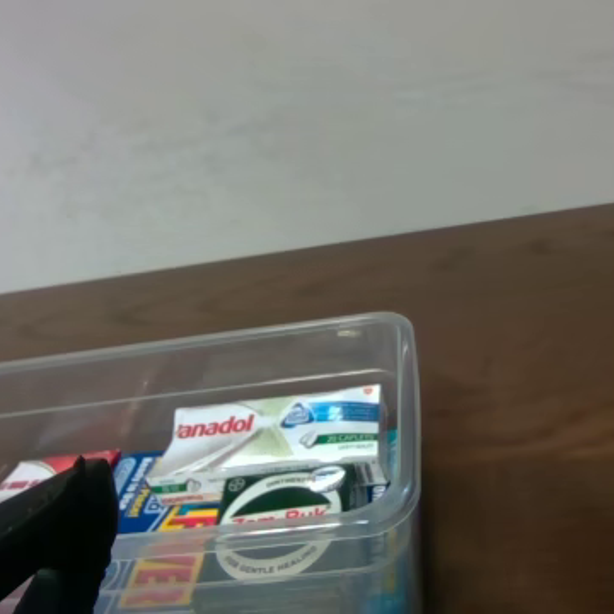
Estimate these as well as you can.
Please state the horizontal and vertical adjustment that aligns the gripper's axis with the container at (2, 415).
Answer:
9.4 inches to the left / 5.2 inches down
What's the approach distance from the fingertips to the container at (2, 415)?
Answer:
Approximately 8.1 inches
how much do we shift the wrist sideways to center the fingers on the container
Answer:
9.4 inches to the left
